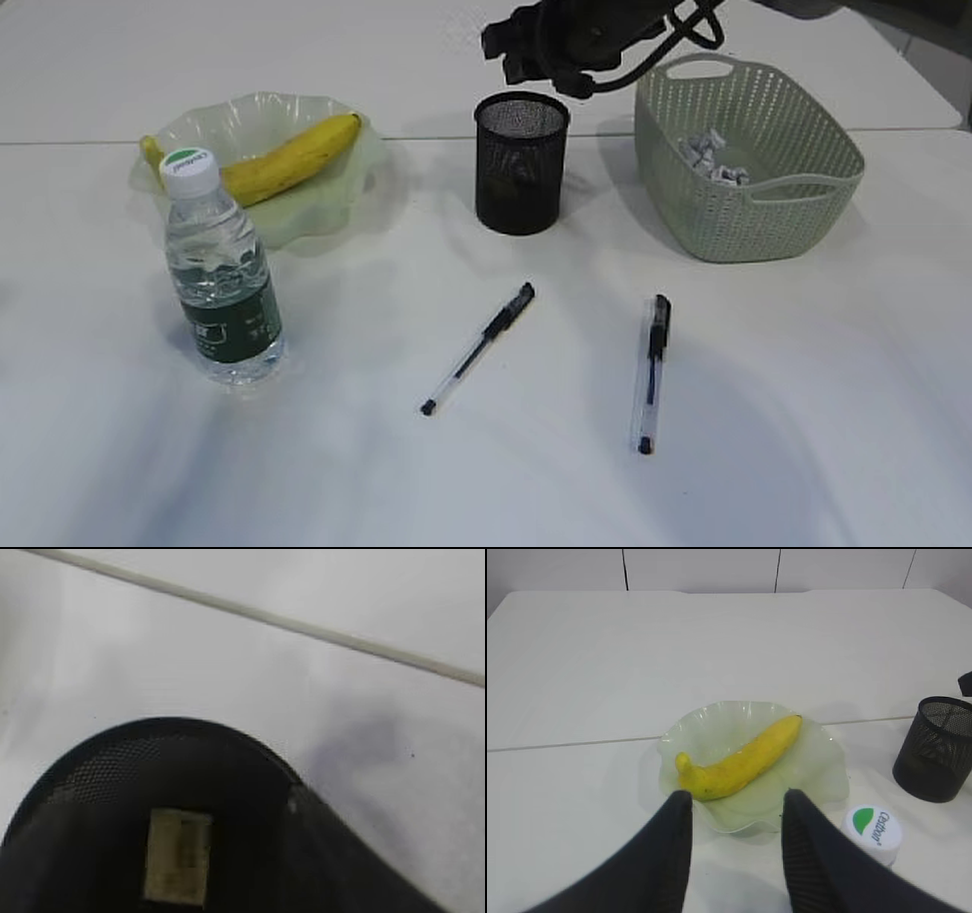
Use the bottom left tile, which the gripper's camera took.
I want to know how far the surface at [403, 869] is from the camera. Give it in cm. Digits only.
25.9
Of the surface at [320, 716] and the eraser at [178, 854], which sits deeper in the scene?
surface at [320, 716]
Please give distance of the eraser at [178, 854] from the surface at [320, 716]. Give it in cm. Digits only.
8.5
Distance of the surface at [344, 739] from the lens (cm)? Digits only.
27.5
Of the two, the surface at [240, 595] and the surface at [215, 851], which is closest to the camera?
surface at [215, 851]
From where this photo was taken, how far away is the surface at [368, 745] (cm)? Digits only.
27.4
